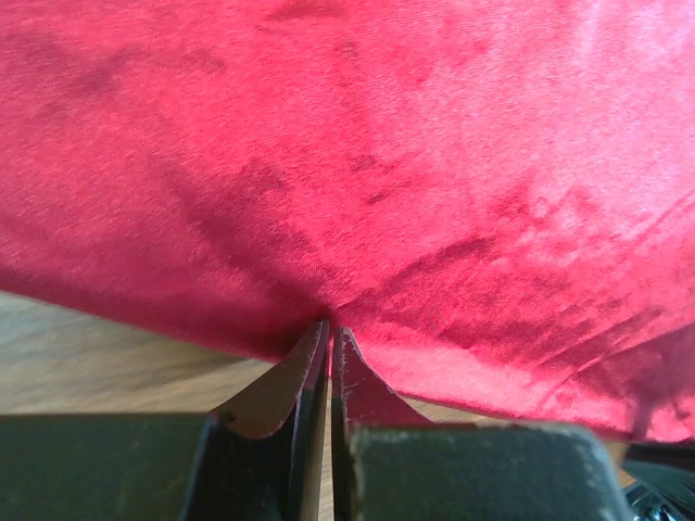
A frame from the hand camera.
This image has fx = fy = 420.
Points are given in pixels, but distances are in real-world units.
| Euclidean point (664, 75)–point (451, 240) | 103mm |
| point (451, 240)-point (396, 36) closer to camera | Point (396, 36) |
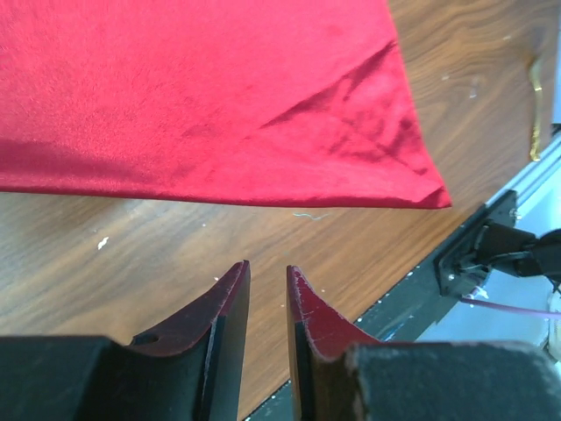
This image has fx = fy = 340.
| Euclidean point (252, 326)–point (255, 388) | 71mm |
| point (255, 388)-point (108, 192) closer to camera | Point (108, 192) |
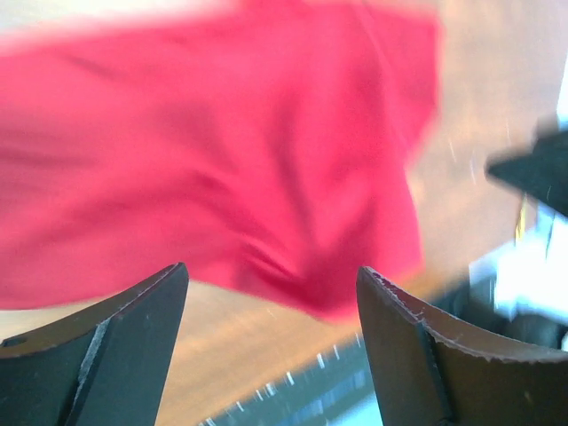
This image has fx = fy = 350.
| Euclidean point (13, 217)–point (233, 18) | 193mm |
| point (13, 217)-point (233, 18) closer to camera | Point (13, 217) |
